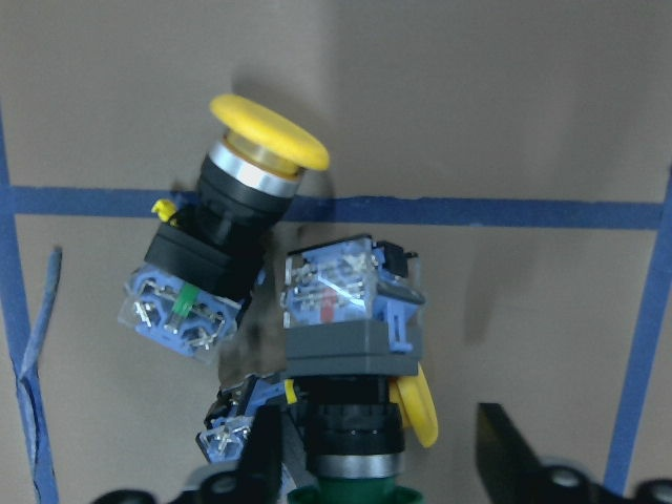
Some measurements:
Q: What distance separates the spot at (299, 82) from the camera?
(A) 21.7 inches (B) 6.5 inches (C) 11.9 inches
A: (B)
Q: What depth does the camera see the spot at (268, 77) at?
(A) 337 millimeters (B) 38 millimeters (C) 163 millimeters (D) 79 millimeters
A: (C)
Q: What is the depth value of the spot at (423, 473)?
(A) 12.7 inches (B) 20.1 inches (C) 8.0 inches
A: (C)
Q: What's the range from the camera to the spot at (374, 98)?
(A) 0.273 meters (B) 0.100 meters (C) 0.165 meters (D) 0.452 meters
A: (C)
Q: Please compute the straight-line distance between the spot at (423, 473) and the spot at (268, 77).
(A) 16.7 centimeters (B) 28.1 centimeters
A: (A)
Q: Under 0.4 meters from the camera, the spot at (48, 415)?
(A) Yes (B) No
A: (A)
